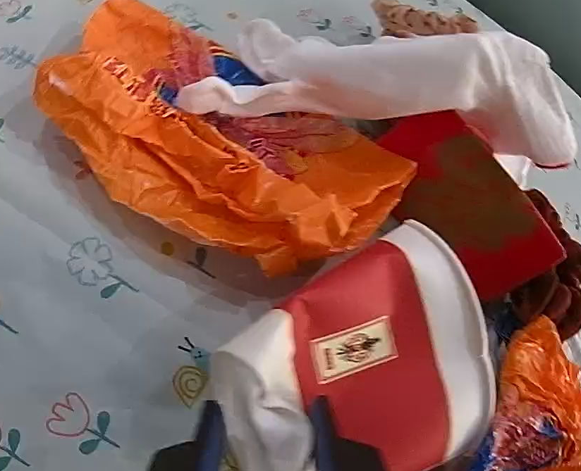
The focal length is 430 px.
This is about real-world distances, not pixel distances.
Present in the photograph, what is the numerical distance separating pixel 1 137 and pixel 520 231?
0.217 meters

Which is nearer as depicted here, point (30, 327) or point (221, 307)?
point (30, 327)

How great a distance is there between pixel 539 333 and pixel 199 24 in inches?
8.55

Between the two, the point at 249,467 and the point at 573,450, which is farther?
the point at 573,450

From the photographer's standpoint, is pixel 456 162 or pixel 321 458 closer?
pixel 321 458

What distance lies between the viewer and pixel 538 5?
638mm

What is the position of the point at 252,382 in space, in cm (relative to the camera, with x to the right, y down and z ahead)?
(-1.0, 4.0, 11.5)

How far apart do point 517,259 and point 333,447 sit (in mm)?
130

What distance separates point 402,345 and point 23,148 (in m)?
0.156

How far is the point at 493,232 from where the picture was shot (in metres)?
0.177

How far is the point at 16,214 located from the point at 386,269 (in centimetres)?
13.1

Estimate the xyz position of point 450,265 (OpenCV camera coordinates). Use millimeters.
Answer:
(57, 9, 148)

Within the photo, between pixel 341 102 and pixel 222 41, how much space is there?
0.265 feet

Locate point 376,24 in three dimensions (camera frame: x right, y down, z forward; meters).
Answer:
(0.058, -0.143, 0.264)

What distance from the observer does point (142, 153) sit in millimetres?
147

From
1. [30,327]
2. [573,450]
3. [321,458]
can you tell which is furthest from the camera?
[573,450]

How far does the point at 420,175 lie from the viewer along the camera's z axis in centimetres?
18.1

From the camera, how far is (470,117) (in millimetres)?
162

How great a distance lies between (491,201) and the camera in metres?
0.171

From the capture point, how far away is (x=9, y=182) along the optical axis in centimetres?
13.6

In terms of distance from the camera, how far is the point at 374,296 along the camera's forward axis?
0.448 ft

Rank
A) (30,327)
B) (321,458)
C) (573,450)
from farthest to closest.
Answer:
(573,450)
(30,327)
(321,458)

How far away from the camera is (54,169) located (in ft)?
0.477
